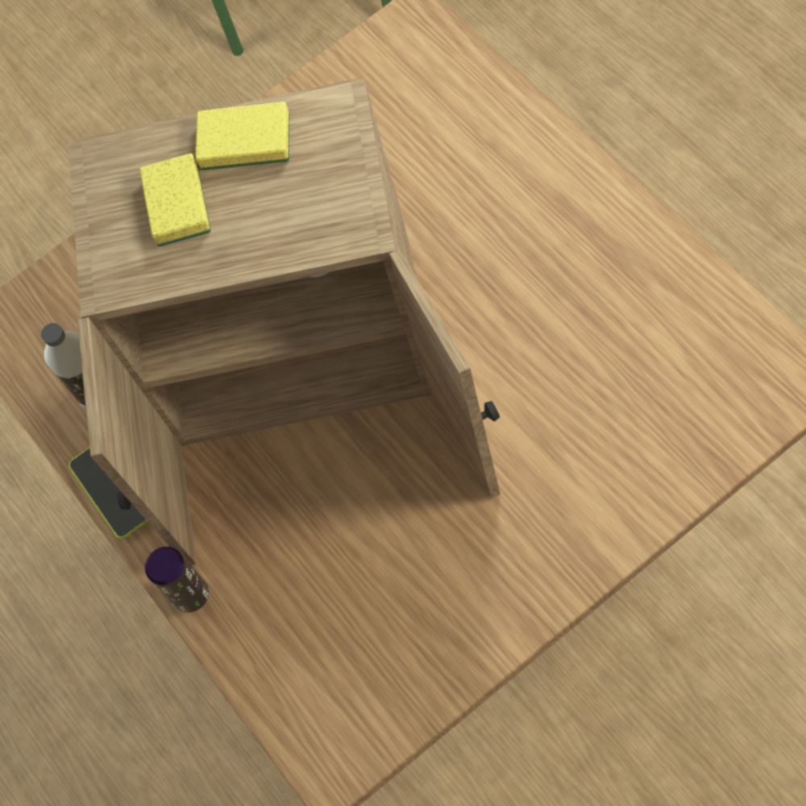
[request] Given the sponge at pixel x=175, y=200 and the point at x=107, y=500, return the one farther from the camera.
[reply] The point at x=107, y=500.
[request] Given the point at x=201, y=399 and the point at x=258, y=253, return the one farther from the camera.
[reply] The point at x=201, y=399.
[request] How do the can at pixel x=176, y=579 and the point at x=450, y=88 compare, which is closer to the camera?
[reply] The can at pixel x=176, y=579.
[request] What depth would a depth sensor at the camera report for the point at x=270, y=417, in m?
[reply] About 2.17 meters.
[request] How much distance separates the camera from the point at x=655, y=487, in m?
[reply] About 2.06 meters.
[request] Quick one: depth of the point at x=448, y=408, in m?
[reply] About 2.03 meters.
